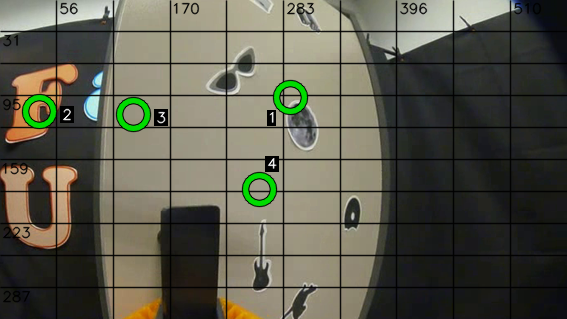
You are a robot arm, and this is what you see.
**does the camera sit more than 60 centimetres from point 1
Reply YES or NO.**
NO.

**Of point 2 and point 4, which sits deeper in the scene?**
Point 2.

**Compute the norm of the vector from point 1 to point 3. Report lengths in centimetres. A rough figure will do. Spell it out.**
Thirteen centimetres.

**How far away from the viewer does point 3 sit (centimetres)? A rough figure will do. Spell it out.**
Thirteen centimetres.

